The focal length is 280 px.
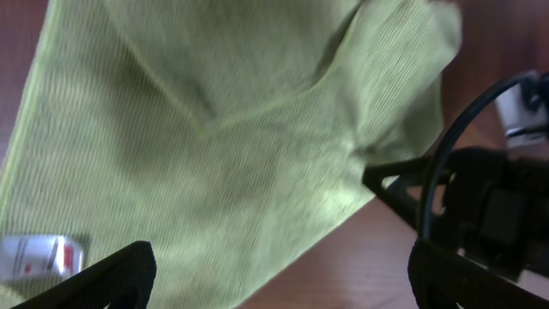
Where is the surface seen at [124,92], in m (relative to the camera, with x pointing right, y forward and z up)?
(-0.082, 0.149, 0.034)

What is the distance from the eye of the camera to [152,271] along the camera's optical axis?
97 millimetres

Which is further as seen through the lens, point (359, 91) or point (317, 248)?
point (317, 248)

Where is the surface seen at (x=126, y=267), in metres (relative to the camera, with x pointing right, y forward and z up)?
(-0.044, 0.082, -0.033)

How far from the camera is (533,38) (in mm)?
331

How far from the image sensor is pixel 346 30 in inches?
8.10

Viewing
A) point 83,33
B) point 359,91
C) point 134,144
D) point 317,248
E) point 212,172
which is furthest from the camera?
point 317,248

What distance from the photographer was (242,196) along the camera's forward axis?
19.7cm

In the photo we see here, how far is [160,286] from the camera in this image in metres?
0.184

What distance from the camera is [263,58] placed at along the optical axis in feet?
0.594

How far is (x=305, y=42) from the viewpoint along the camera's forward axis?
0.193m

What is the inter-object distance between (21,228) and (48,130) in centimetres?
5.3

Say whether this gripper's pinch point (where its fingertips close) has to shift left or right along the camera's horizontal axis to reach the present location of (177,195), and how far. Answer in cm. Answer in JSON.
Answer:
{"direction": "left", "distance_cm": 6.2}

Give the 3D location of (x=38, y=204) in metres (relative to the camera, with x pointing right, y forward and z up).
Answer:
(-0.124, 0.143, -0.026)

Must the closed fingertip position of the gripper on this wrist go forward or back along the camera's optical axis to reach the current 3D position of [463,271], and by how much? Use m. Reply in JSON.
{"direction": "back", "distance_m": 0.026}

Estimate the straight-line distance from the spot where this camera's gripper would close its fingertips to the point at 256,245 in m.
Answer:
0.123

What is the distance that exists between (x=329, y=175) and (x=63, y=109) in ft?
0.594

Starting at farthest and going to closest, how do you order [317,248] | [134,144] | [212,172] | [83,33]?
[317,248] → [212,172] → [134,144] → [83,33]

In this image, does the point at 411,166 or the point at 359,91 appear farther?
the point at 359,91

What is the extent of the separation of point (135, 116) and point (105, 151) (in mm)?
25

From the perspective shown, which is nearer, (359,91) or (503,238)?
(503,238)

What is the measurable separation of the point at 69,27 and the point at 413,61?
0.246m

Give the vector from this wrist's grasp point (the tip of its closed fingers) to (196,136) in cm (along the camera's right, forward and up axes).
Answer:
(-4.9, 7.7, 4.5)

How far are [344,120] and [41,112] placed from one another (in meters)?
0.191

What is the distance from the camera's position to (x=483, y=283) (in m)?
0.062

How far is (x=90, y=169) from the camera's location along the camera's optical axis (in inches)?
5.90

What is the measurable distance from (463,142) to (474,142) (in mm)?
23
